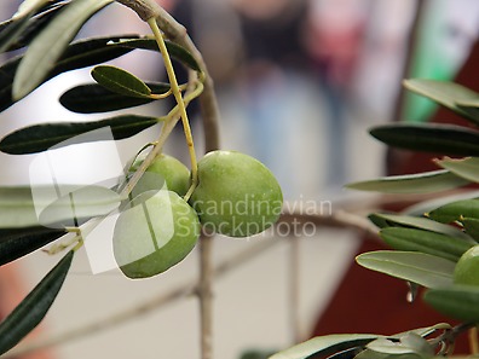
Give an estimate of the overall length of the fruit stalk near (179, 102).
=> around 47 millimeters
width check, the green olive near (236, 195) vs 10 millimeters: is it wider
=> yes
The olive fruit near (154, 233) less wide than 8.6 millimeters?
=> no
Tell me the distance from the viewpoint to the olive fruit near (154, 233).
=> around 305 millimeters
